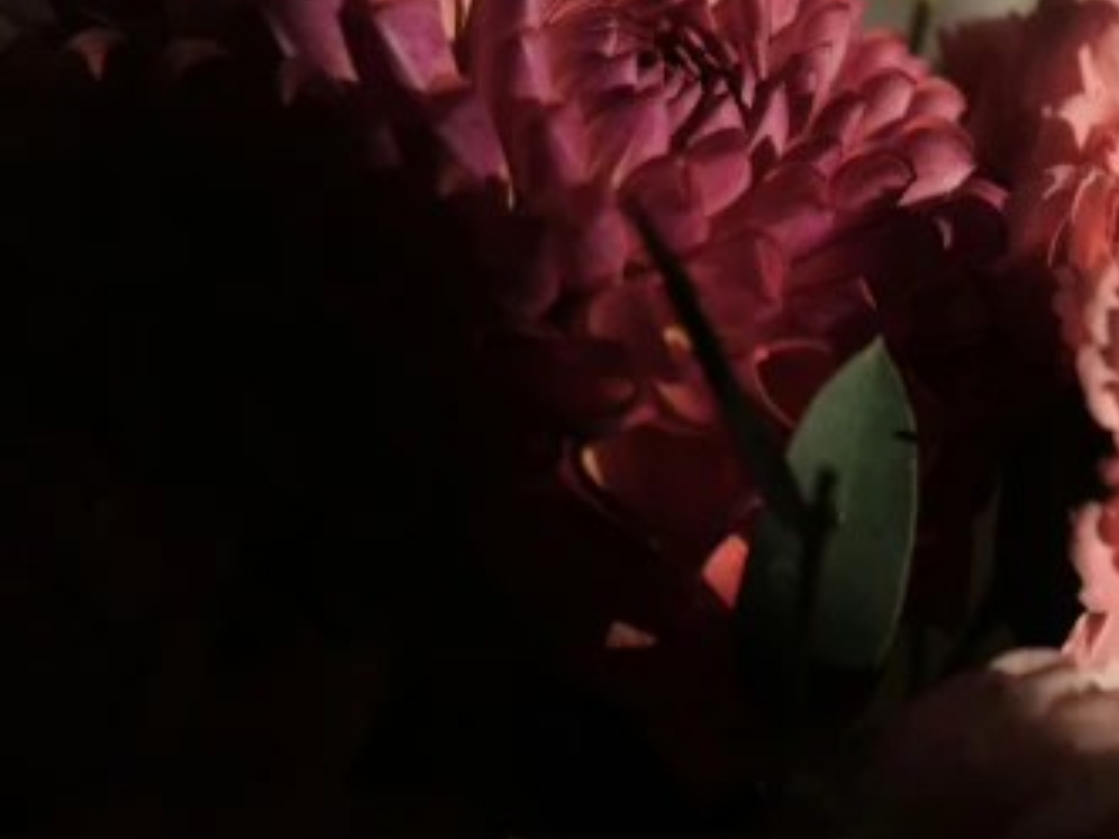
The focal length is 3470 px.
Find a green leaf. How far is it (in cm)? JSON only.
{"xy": [851, 537], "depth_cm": 29.1}
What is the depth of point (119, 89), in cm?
29.3
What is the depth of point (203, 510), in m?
0.293
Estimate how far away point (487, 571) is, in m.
0.293
